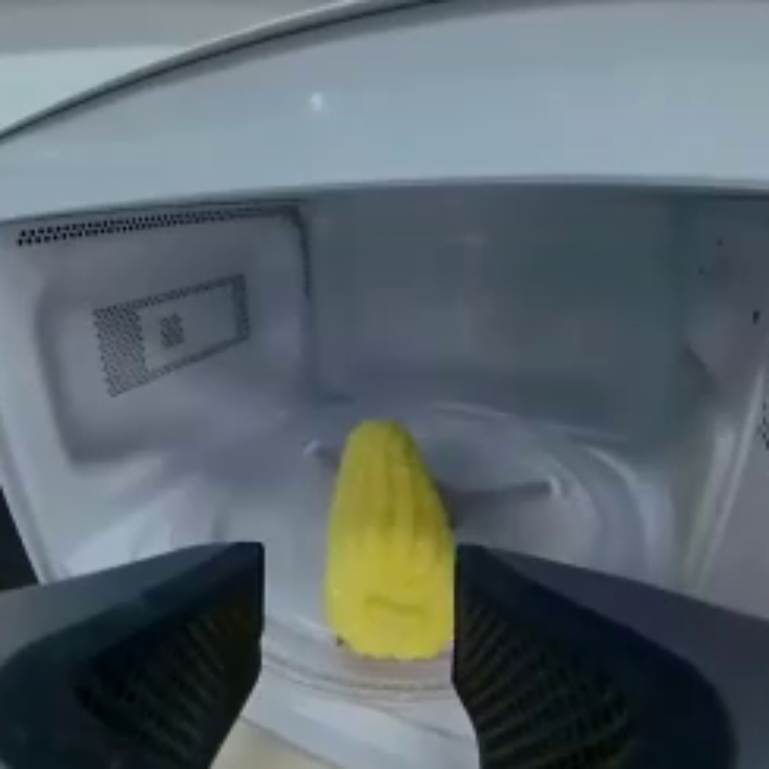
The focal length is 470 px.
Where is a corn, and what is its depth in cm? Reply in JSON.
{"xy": [386, 534], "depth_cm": 16.3}
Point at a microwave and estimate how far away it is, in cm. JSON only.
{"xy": [458, 99], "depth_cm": 7.4}
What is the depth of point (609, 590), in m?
0.068
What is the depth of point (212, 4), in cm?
90.8
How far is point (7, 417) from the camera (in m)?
0.195
